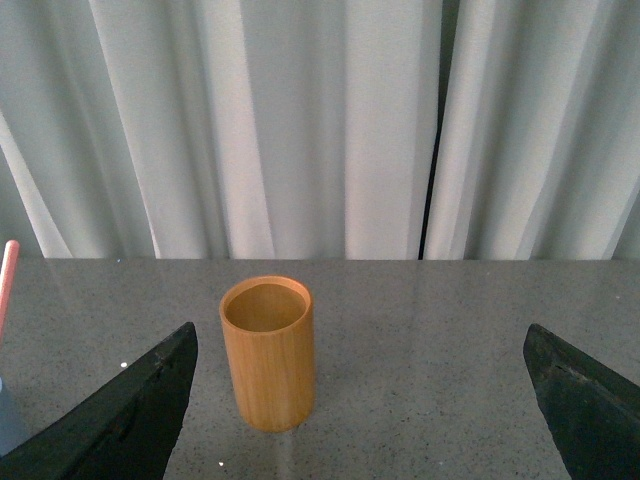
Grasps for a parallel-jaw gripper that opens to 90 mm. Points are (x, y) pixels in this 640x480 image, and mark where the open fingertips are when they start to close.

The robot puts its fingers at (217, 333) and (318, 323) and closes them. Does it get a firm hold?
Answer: Yes

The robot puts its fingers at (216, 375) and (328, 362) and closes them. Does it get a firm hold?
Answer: No

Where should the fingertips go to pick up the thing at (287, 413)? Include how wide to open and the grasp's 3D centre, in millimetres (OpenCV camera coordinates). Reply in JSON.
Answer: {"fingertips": [[218, 331], [318, 319]], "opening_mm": 90, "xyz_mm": [-47, 72, 360]}

